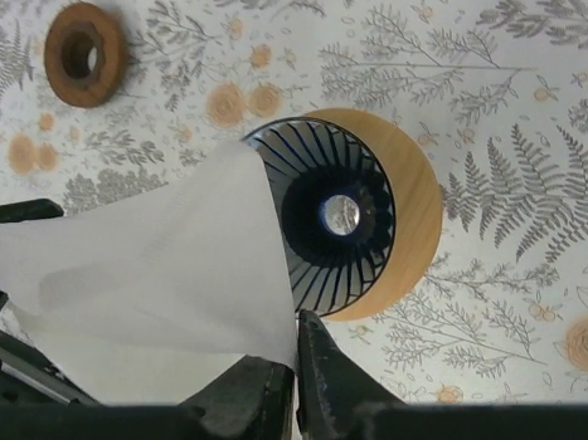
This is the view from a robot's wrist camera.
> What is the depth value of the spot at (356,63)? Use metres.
I'd estimate 0.42 metres.
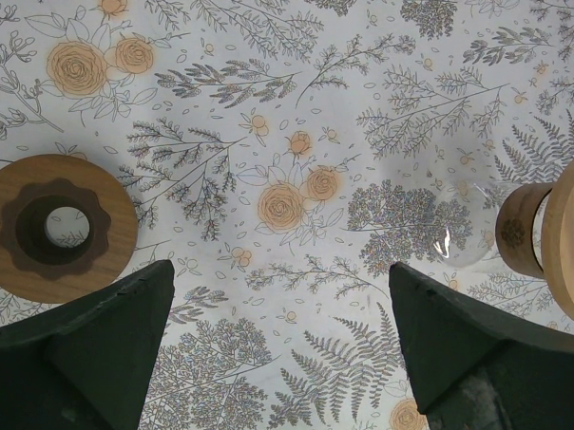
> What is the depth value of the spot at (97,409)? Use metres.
I'd estimate 0.09 metres.
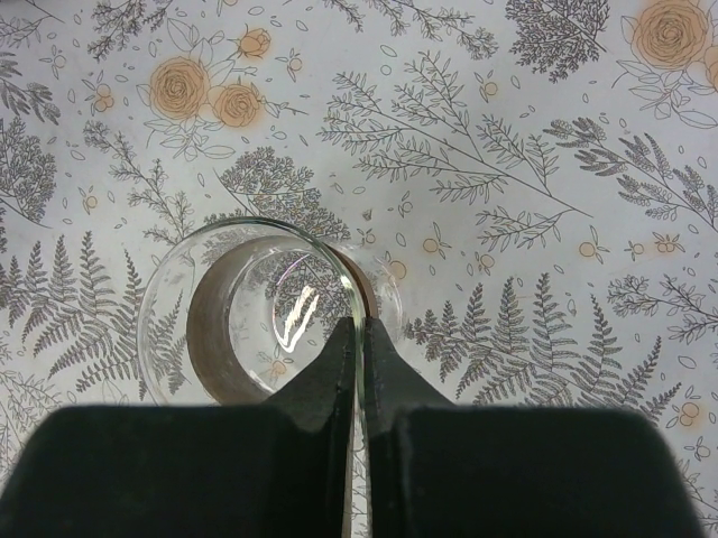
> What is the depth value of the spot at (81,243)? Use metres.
I'd estimate 0.29 metres.
